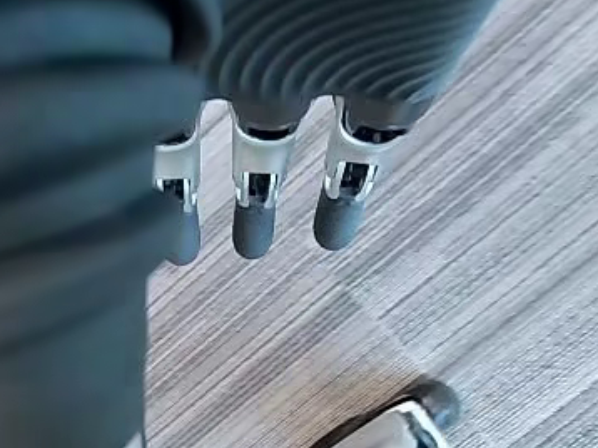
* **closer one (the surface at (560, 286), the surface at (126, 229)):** The surface at (126, 229)
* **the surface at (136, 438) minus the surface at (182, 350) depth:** -21 inches
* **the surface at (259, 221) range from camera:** 7 inches
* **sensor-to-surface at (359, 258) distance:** 24 inches
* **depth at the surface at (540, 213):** 23 inches
